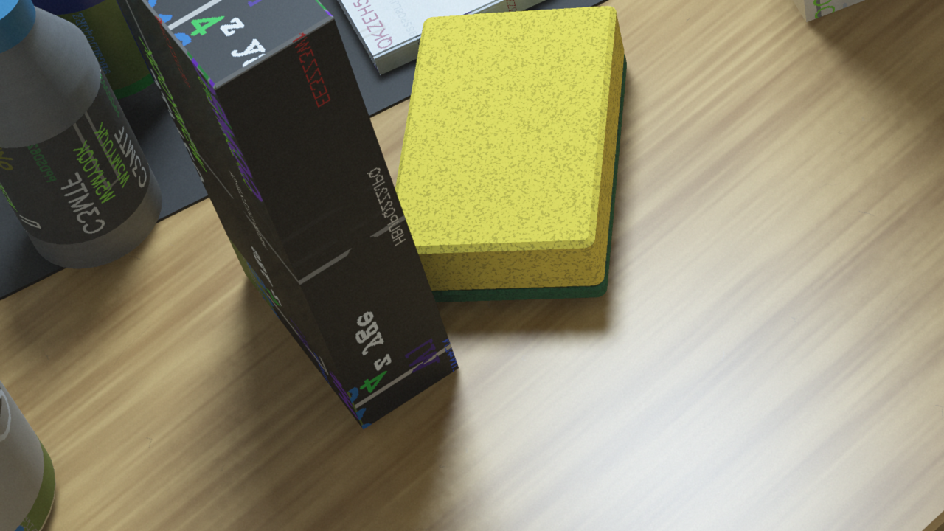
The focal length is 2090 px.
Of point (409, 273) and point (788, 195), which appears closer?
point (409, 273)

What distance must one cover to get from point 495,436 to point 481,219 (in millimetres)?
75

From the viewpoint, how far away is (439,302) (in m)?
0.74

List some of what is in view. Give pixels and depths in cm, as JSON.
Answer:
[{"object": "box", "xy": [300, 187], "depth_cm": 62.3}]

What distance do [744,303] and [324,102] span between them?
184 millimetres

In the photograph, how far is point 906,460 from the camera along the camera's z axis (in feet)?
2.18

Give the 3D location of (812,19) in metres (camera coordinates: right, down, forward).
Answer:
(0.128, -0.092, 0.787)

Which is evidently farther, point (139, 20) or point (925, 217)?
point (925, 217)

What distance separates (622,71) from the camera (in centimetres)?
77.7

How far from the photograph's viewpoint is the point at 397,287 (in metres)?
0.68

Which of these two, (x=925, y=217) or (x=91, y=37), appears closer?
(x=925, y=217)

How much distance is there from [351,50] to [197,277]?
11.7 cm

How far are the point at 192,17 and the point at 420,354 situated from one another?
0.16 m

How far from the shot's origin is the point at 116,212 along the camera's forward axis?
76.8 cm

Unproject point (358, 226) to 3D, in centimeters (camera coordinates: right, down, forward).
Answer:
(-3.5, -1.2, 64.8)

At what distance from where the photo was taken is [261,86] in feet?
1.93

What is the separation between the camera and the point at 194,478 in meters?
0.72

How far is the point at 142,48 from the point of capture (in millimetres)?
666
